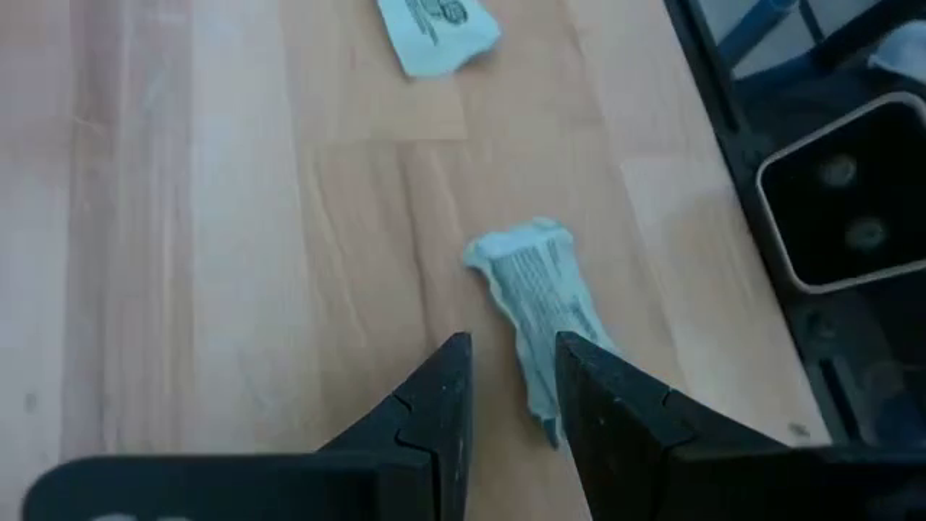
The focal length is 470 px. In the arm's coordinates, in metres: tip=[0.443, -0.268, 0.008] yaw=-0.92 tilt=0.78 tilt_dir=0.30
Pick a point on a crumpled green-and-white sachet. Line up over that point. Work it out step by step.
Crumpled green-and-white sachet: at (538, 313)
Going straight down, the gripper lands at: (504, 350)
Gap right in the picture ≈ 0.007 m
Gap up in the picture ≈ 0.009 m
Picture right, in the arm's axes = (cos(yaw), sin(yaw)) = (cos(-0.92), sin(-0.92)) = (0.606, -0.796)
Picture up, in the arm's axes = (-sin(yaw), cos(yaw)) = (0.796, 0.606)
Move = gap right × picture right + gap up × picture up = 0.007 × (0.606, -0.796) + 0.009 × (0.796, 0.606) = (0.011, 0.000) m
Target = tip + move = (0.443, -0.268) + (0.011, 0.000) = (0.454, -0.268) m
Length of the move = √(0.011² + 0.000²) = 0.011 m
Already lined up (within 0.02 m)? 0.011 < 0.02, so yes
